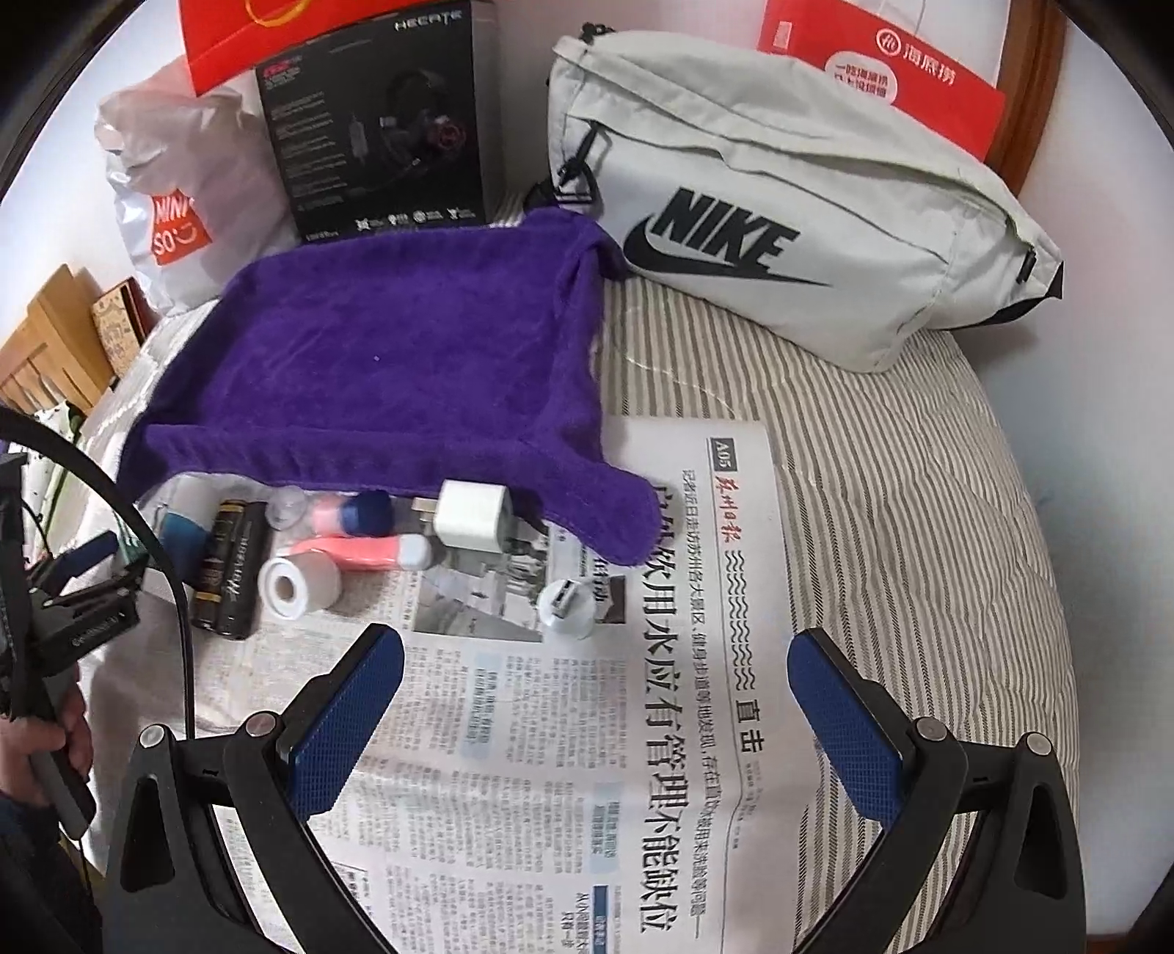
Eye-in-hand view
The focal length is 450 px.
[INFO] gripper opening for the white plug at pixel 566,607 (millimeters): 24
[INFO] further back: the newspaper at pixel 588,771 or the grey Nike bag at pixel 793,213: grey Nike bag
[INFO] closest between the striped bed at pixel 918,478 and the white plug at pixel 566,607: white plug
